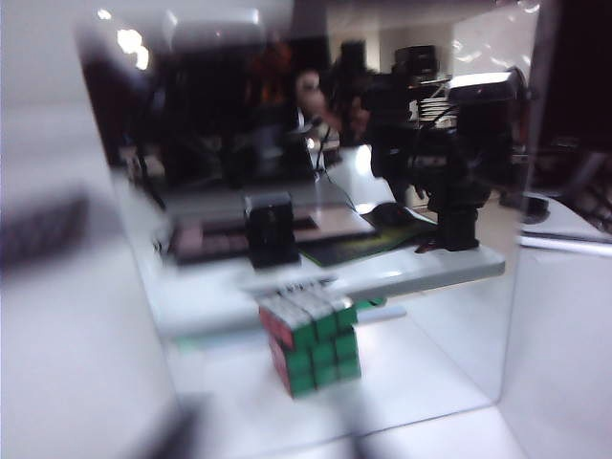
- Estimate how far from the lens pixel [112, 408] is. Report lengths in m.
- 0.297 metres.
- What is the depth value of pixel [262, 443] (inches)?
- 10.7 inches.
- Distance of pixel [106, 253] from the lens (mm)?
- 451 millimetres.
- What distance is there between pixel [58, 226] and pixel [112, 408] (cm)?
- 25.9 centimetres.
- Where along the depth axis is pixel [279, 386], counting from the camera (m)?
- 0.307 metres.
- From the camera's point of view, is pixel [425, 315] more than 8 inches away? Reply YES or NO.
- YES.
